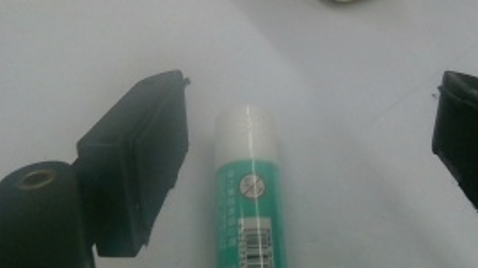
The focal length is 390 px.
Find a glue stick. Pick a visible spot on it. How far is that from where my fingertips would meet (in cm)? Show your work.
Where the fingertips would meet: at (310, 107), depth: about 11.2 cm
Glue stick: at (251, 206), depth: about 13.3 cm
Ahead = object depth - fingertip depth = 13.3 - 11.2 = 2.1 cm
Right of the fingertips: about -1.9 cm
Down from the fingertips: about 3.6 cm
Distance = sqrt(ahead^2 + right^2 + down^2) = sqrt(2.1^2 + (-1.9)^2 + 3.6^2) = 4.6 cm
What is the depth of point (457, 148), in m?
0.090
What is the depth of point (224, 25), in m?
0.221
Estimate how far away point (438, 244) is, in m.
0.166
